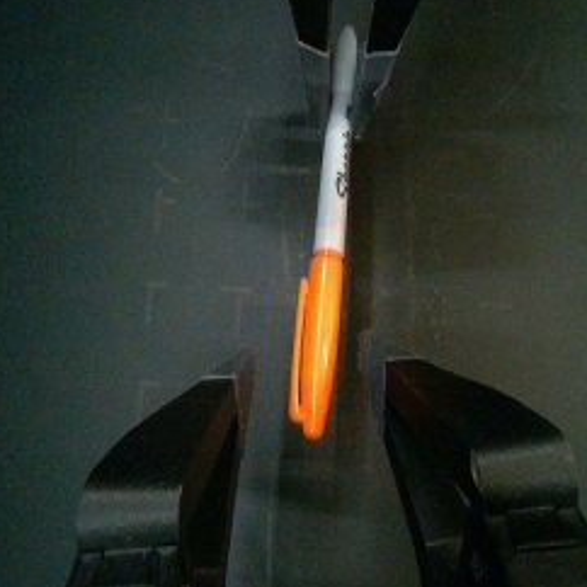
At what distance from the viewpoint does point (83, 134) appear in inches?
9.23

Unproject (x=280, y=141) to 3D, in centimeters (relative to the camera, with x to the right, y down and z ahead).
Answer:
(-0.8, -6.7, 22.3)

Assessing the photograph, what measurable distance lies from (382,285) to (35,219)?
205 millimetres

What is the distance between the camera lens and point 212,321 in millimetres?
207

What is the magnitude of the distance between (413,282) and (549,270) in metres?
0.072

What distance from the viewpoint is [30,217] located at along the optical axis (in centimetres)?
22.7

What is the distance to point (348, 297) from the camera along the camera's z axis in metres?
0.203

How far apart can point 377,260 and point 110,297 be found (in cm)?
14.9

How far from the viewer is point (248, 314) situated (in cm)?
20.6

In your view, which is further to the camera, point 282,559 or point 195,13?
point 195,13

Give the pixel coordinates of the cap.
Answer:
[311,348]

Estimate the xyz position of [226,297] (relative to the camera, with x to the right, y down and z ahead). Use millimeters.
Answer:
(-36, 1, 208)

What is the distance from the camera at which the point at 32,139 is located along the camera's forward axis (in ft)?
0.777

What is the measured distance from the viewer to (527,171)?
20.9 cm

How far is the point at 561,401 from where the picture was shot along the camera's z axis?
185 millimetres

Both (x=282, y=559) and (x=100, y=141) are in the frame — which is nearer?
(x=282, y=559)

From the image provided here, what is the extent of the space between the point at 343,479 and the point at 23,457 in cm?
16.9
